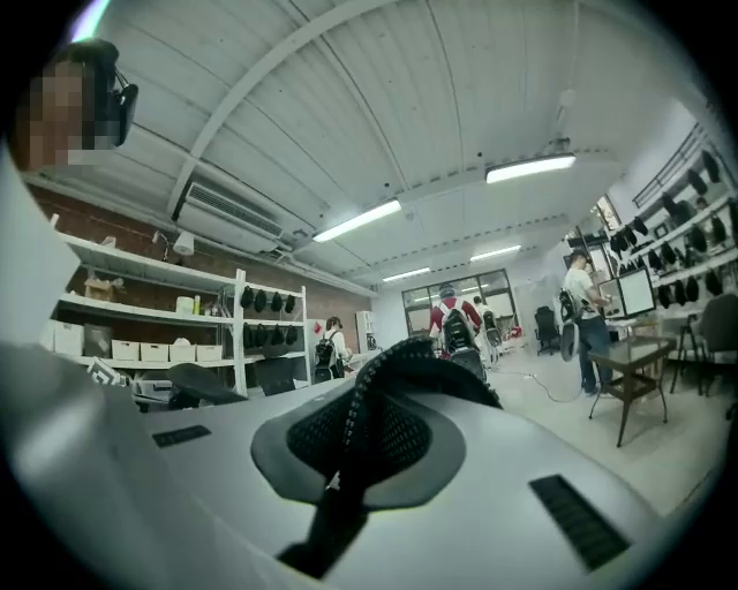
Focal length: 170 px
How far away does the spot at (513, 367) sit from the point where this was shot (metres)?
3.160 metres.
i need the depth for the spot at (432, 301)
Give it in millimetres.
5321 millimetres.
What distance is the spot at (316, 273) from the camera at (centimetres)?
361.4 centimetres.
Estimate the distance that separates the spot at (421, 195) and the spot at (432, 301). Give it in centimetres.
388.1 centimetres.
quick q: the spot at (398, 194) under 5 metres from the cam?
Yes.
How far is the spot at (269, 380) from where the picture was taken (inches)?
62.7 inches.
